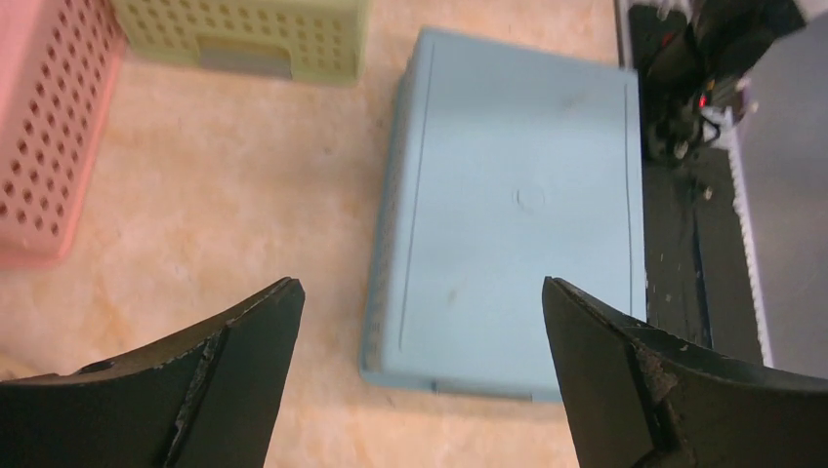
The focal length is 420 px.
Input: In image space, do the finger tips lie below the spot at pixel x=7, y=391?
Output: No.
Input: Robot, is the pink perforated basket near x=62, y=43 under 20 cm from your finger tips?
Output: no
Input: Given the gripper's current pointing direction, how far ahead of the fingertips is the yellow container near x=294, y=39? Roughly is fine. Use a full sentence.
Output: The fingertips would draw level with the yellow container after a forward move of 27 cm.
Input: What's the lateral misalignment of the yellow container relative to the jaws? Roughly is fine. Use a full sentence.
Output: With respect to the gripper tips, the lateral displacement of the yellow container is 11 cm to the left.
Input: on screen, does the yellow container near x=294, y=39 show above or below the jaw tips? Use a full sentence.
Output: The yellow container near x=294, y=39 appears above the jaw tips in the photo.
